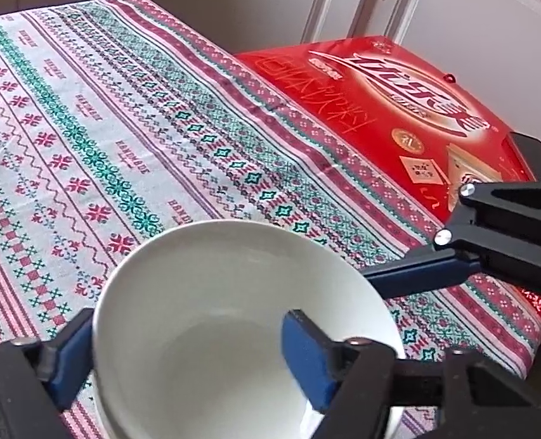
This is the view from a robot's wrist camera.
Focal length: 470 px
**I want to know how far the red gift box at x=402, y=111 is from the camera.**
It's 526 millimeters away.

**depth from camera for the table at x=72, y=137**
The table at x=72, y=137 sits about 327 millimeters away.

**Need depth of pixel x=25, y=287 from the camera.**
Its depth is about 233 millimeters.

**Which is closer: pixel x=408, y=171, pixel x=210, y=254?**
The closer one is pixel x=210, y=254.

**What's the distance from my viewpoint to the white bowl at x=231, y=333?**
I'd estimate 182 millimeters.

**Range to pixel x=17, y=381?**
About 78 millimeters.

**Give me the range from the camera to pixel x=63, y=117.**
The depth is 339 millimeters.

